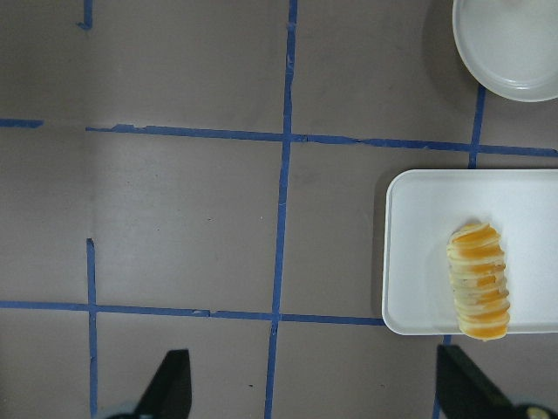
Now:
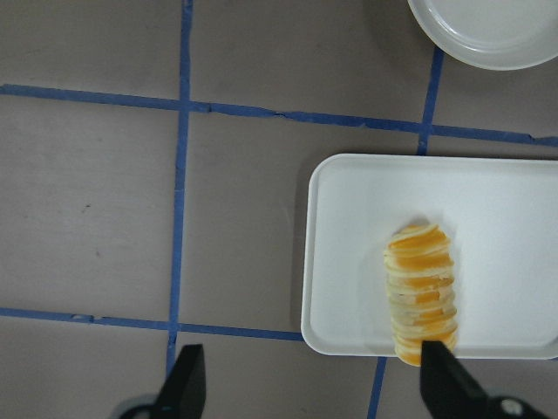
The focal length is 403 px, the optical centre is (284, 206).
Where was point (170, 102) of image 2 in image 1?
[276, 135]
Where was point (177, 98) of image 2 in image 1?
[281, 132]
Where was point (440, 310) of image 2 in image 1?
[497, 290]
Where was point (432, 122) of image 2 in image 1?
[479, 143]
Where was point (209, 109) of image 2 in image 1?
[306, 139]
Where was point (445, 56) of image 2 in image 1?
[486, 92]
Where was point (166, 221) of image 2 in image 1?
[271, 229]
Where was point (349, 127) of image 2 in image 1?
[415, 149]
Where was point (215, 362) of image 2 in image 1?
[309, 346]
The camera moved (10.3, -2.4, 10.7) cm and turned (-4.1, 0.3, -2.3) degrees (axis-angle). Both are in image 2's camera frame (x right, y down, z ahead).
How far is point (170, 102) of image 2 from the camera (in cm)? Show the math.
Match in image 1: (276, 135)
Lens distortion: small
Without the rotation = (276, 135) rotated by (4.1, -0.3, 2.3) degrees = (277, 105)
Shift in x = 277 - 170 = 107 px
Pixels from centre = 277 - 284 = -7 px
Depth = (focal length * move right - pixels from centre * move ahead) / shift = (403 * 10.3 - (-7) * 10.7) / 107 = (4150.9 - (-74.9)) / 107 = 4225.8 / 107 = 39.5 cm
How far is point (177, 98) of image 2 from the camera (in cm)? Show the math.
Match in image 1: (281, 132)
Lens distortion: small
Without the rotation = (281, 132) rotated by (4.1, -0.3, 2.3) degrees = (282, 102)
Shift in x = 282 - 177 = 105 px
Pixels from centre = 282 - 284 = -2 px
Depth = (focal length * move right - pixels from centre * move ahead) / shift = (403 * 10.3 - (-2) * 10.7) / 105 = (4150.9 - (-21.4)) / 105 = 4172.3 / 105 = 39.7 cm
